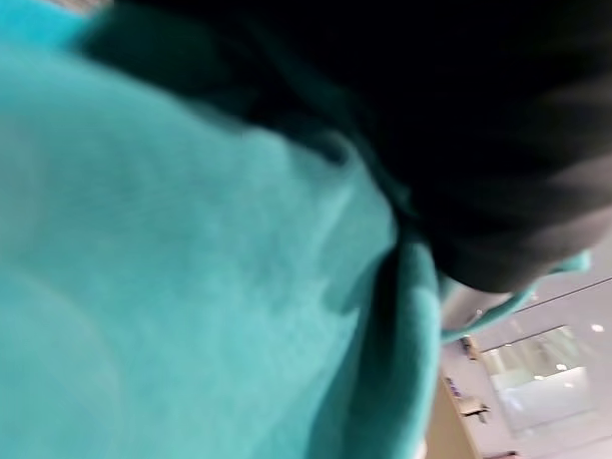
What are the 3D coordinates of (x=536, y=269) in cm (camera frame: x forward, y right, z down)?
(8.0, 6.2, 1.1)

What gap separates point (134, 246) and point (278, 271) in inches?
1.18

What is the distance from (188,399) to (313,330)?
31mm

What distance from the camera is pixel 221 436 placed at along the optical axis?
6.9 centimetres

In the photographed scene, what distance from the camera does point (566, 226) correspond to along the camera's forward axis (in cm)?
7.6

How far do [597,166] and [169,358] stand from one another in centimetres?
10.3

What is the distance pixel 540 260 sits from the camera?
0.259ft

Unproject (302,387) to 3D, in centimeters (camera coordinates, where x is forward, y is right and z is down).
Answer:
(7.6, -0.1, 4.0)

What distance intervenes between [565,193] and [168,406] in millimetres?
101

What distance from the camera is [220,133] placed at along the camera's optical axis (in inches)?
2.51

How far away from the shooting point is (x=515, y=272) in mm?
80

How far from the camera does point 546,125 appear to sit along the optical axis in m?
0.06

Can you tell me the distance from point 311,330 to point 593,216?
0.08 m

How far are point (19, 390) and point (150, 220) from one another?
0.04 meters

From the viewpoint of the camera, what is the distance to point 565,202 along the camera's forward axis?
0.234 feet

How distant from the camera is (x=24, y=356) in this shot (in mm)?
52

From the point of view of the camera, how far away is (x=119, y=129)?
0.06m

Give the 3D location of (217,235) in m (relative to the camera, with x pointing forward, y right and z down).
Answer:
(0.066, -0.019, 0.001)
